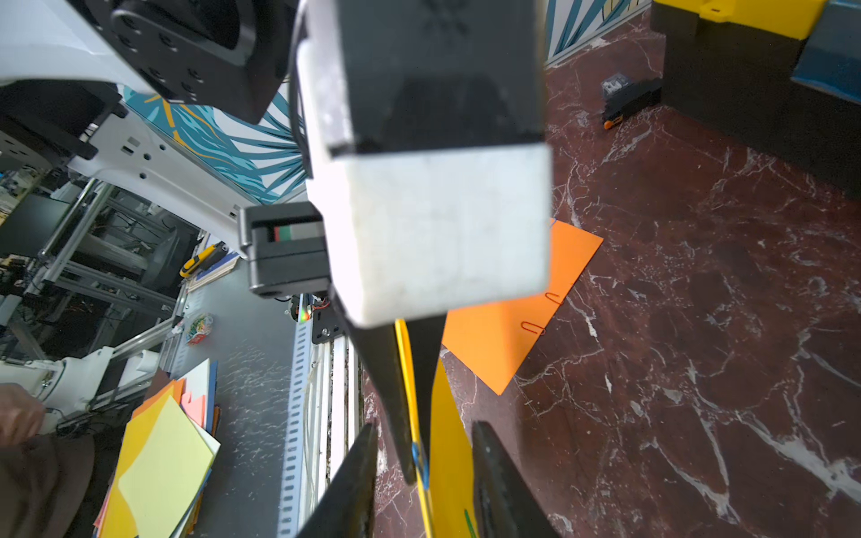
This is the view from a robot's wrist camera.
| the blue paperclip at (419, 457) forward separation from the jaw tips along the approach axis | 1.1 cm |
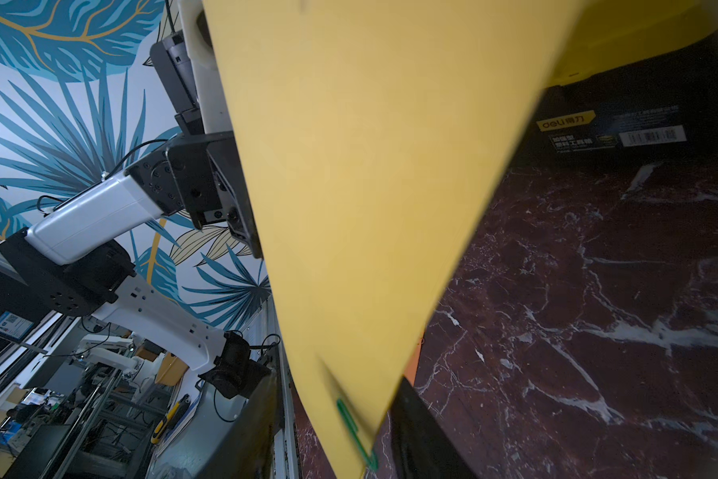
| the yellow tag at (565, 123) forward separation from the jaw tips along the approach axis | 25.9 cm |
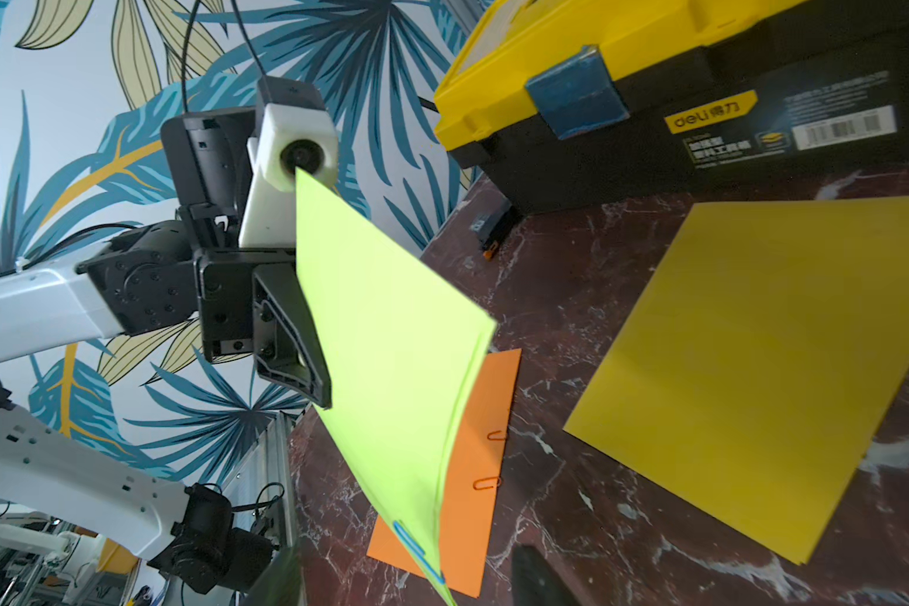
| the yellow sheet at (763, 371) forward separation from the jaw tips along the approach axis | 14.7 cm |
